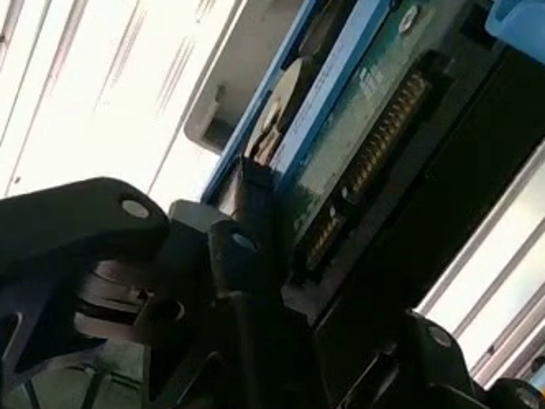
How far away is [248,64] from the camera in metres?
0.485

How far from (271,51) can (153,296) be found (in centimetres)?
39.0

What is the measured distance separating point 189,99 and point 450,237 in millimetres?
403

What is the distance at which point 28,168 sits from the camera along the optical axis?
0.525 metres

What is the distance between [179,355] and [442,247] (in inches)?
2.06

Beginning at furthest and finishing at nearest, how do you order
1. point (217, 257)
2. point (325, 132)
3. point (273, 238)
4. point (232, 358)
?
point (325, 132)
point (273, 238)
point (217, 257)
point (232, 358)

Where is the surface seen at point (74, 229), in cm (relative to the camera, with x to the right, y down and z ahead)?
(-3.0, 0.4, 9.7)

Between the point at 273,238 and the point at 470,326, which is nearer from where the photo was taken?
the point at 273,238

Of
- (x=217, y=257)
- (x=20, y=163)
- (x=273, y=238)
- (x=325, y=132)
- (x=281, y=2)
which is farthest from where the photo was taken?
(x=20, y=163)

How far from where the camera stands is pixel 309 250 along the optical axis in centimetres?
12.9

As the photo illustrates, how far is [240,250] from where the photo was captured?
11.6 cm

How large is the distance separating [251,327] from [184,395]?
17 mm

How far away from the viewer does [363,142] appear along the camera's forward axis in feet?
0.412

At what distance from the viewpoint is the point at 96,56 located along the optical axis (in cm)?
49.0

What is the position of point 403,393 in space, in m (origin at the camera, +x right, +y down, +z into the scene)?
(0.023, 0.034, 0.113)

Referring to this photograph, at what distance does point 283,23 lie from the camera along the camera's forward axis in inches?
18.55

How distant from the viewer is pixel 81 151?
1.705 ft

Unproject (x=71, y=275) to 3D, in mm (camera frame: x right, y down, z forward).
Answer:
(-31, 11, 98)

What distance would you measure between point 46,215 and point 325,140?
2.88 inches

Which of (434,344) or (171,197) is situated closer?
(434,344)

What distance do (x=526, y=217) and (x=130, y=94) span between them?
331 mm

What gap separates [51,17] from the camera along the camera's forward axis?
48.0cm

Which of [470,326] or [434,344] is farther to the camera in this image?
[470,326]
